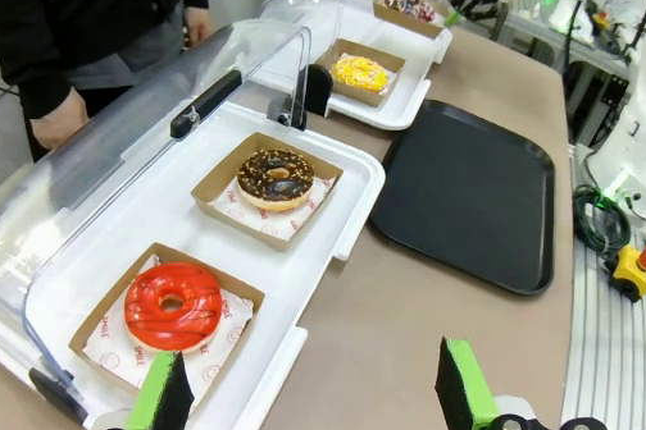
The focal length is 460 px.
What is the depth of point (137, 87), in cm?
38.8
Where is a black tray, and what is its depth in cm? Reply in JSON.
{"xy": [468, 193], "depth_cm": 62.2}
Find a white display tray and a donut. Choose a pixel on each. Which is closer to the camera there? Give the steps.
White display tray: at (155, 210), depth ≈ 53.2 cm
Donut: at (174, 297), depth ≈ 42.7 cm
Compare the depths: 42.7 < 53.2
Answer: donut
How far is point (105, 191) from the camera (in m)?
0.298
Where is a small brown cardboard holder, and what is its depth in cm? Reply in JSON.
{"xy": [214, 182], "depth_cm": 54.7}
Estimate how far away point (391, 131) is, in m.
0.697
